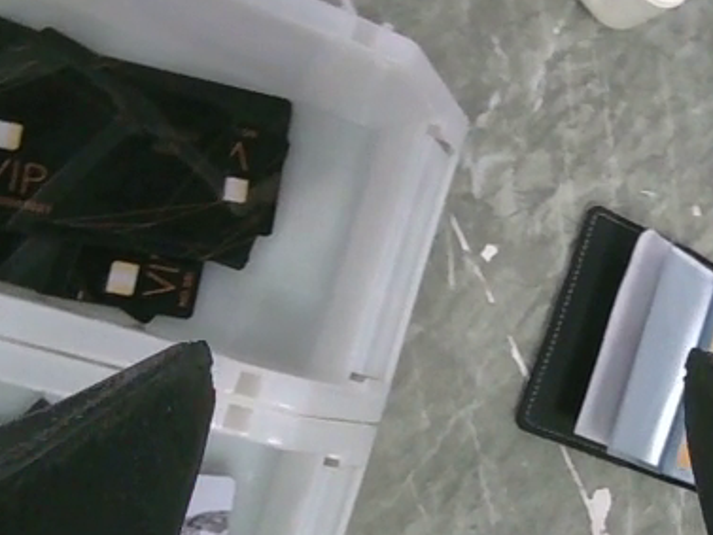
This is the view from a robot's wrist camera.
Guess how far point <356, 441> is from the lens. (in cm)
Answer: Roughly 29.0 centimeters.
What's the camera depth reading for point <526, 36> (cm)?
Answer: Looks like 35.4 centimeters.
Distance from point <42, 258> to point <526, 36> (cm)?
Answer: Straight line: 21.4 centimeters.
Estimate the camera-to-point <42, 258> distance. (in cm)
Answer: 29.8 centimeters, roughly.
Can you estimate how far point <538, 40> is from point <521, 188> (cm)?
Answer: roughly 6.7 centimeters
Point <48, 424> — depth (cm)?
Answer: Somewhere near 10.8 centimeters.
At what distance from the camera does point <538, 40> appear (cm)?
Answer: It's roughly 35.5 centimeters from the lens.
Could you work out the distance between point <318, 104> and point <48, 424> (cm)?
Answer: Looks like 22.3 centimeters.
